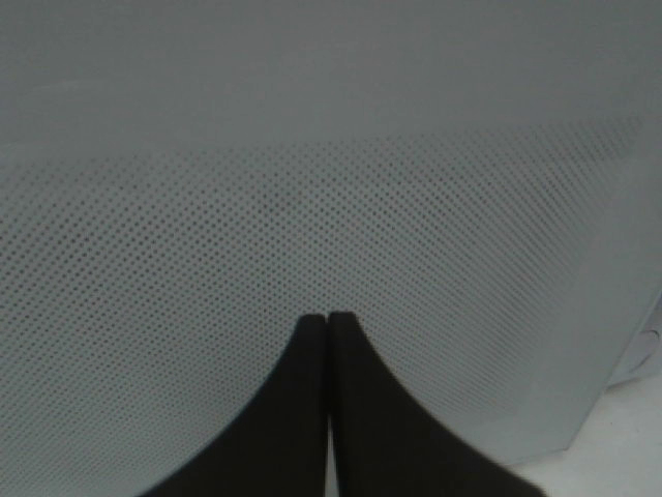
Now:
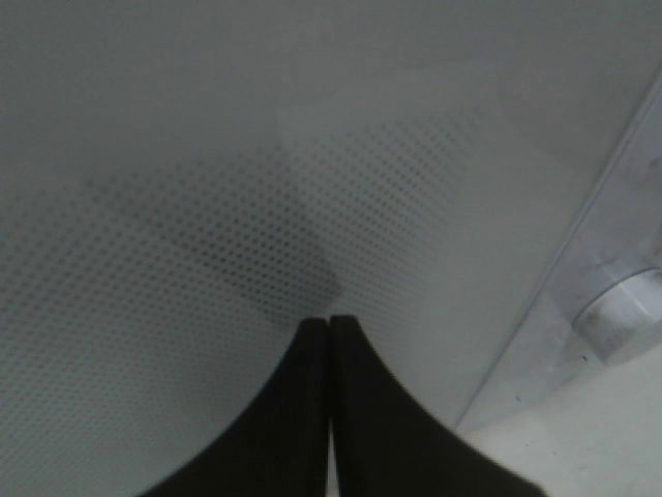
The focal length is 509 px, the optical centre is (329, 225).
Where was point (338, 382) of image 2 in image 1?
on the gripper
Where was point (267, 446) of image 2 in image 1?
on the gripper
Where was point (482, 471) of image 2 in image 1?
on the gripper
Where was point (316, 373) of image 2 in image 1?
on the gripper
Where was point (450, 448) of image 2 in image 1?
on the gripper
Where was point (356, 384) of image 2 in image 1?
on the gripper
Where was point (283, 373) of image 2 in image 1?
on the gripper
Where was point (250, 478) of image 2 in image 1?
on the gripper
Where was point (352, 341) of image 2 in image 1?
on the gripper
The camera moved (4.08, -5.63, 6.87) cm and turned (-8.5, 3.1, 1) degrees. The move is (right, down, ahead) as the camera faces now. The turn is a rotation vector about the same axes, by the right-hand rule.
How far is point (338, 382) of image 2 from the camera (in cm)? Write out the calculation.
In image 1: it moves with the camera, so can't triangulate
Depth ≈ 8.9 cm
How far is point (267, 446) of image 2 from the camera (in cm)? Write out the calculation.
In image 1: it moves with the camera, so can't triangulate
Depth ≈ 6.9 cm
